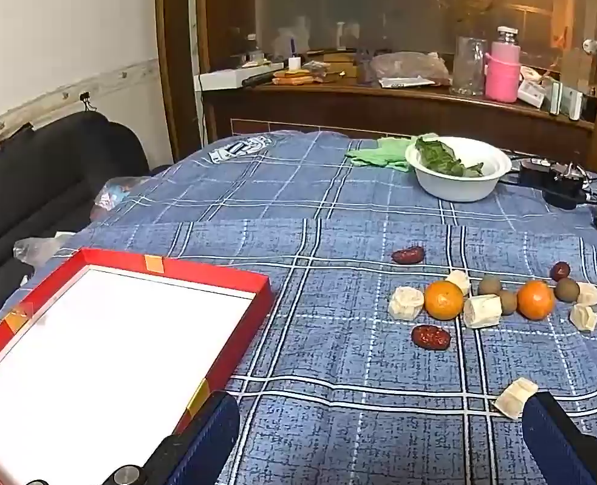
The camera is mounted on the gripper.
depth from camera for the point at column 419, row 321
(Unit: centimetres) -> 28.7 centimetres.
What distance separates the point at column 504, row 305 from the camera? (Unit: centimetres) -> It's about 27.1 centimetres away.
Is the camera more than 100 centimetres away from the point at column 245, row 205? Answer yes or no. -> no
how about the point at column 455, row 326, is it farther than 10 centimetres from the camera
Answer yes or no. -> yes
